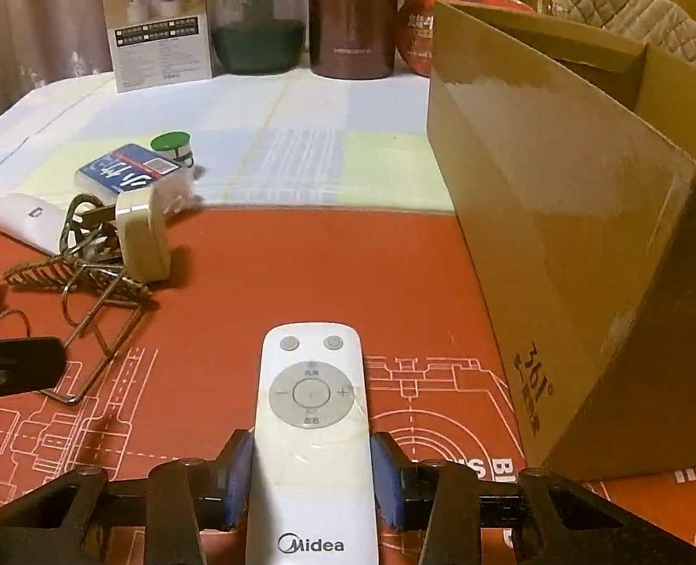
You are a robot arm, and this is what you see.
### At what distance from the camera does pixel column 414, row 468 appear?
10 cm.

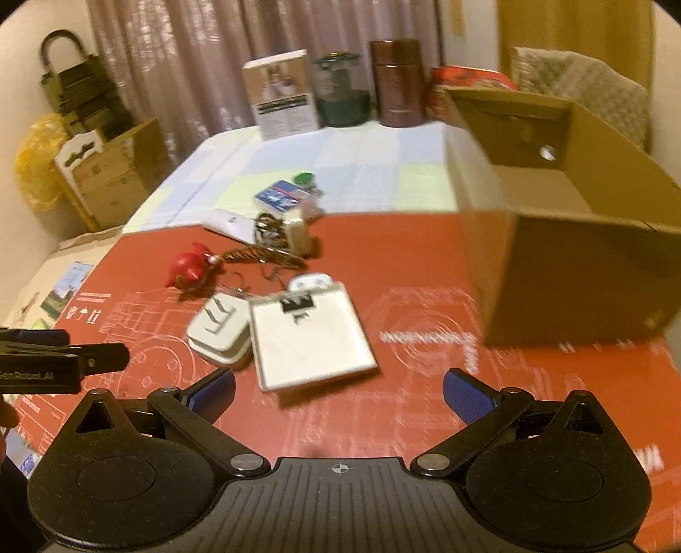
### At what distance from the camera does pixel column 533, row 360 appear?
22 cm.

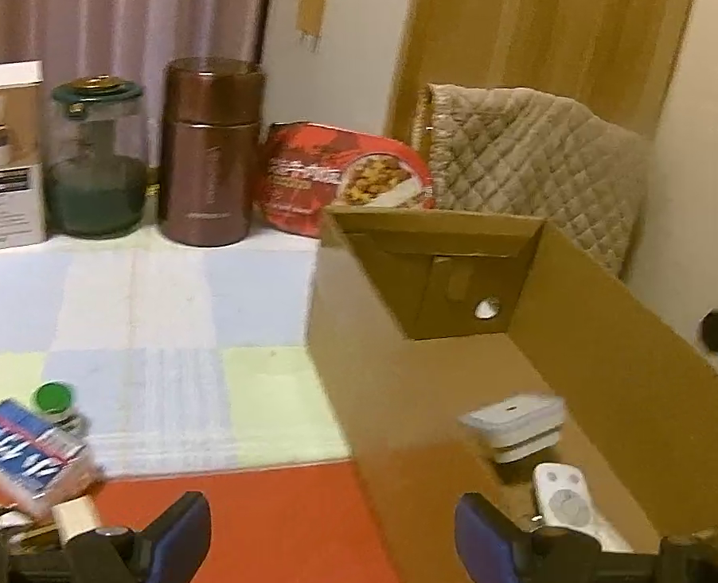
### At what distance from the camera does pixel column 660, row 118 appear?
93 cm.

